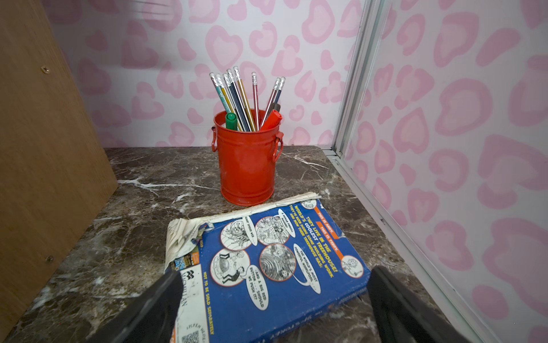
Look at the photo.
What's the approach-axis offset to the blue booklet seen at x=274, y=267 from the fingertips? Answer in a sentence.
The along-axis distance from the fingertips to the blue booklet seen at x=274, y=267 works out to 73 mm.

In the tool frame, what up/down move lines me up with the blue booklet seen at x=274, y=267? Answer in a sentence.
For the arm to point straight at the blue booklet seen at x=274, y=267, its up/down shift in gripper coordinates is 80 mm down.

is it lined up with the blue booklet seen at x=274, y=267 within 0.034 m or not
No

